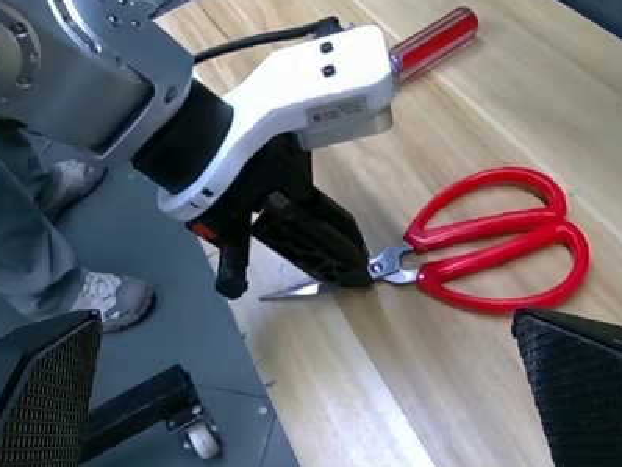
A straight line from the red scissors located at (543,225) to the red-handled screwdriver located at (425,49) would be 17 centimeters long.
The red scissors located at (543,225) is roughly 9 centimeters across.
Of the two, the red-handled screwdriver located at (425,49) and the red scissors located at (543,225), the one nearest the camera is the red scissors.
